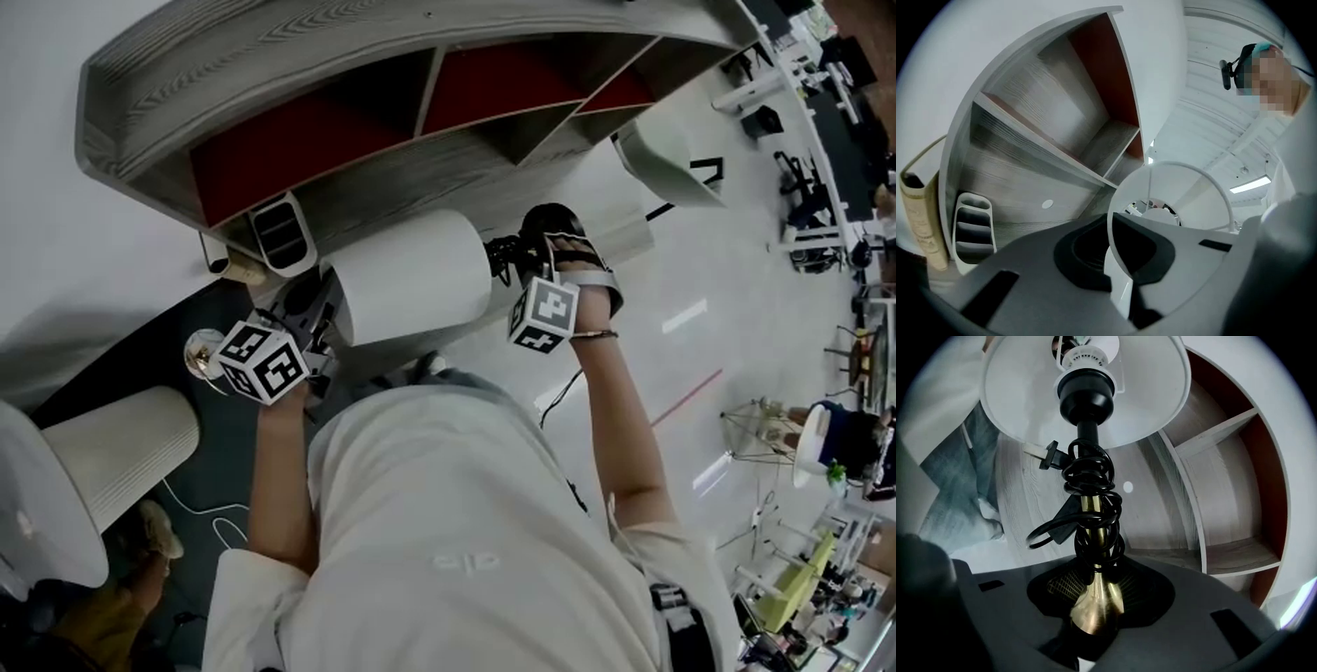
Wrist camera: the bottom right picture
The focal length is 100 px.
[request] Distance of the surface at [1193, 466] from camera < 0.53 metres?
[reply] yes
[request] What distance is there between the surface at [1191, 547] and the surface at [1182, 506]? [m] Tell me briefly.
[reply] Roughly 0.161 metres.
[request] Using depth, how far is the surface at [1022, 504] from the surface at [1033, 510]? [m] Tell me briefly.
[reply] They're about 0.043 metres apart.
[request] Depth to the surface at [1033, 510], please. [m] Tell me briefly.
[reply] Depth: 0.300 metres.
[request] What's the camera's distance to the surface at [1188, 470]? [m] Tell me briefly.
[reply] 0.250 metres or so.
